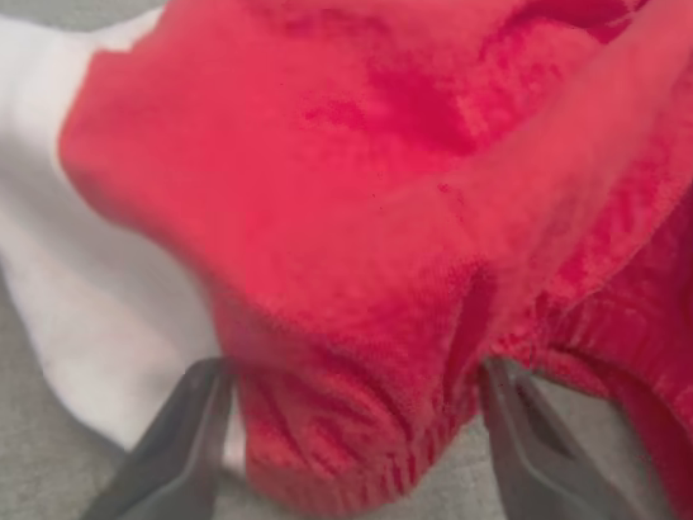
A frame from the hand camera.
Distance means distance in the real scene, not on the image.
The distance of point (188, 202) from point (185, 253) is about 7 mm.
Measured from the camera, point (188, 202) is 84 mm away.
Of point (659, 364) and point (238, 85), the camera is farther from point (659, 364).
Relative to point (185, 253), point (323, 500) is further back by 23 mm.
